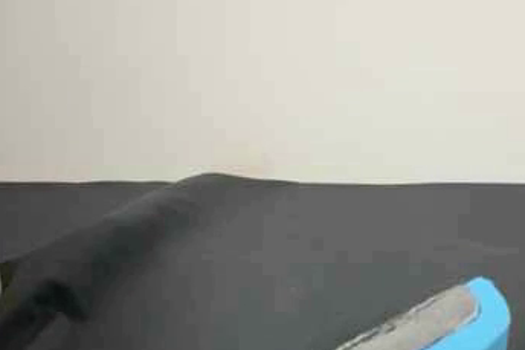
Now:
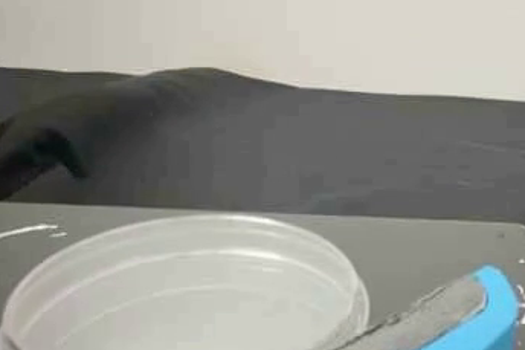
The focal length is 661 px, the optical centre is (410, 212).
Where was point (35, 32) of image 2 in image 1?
[44, 151]
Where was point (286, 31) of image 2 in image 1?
[285, 136]
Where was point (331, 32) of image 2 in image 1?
[330, 136]
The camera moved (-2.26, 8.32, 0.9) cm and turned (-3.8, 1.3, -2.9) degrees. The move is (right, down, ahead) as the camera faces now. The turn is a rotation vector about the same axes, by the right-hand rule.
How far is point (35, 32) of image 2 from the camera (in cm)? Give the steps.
Same point in image 1: (44, 151)
Lens distortion: too large to triangulate
Depth: about 110.3 cm
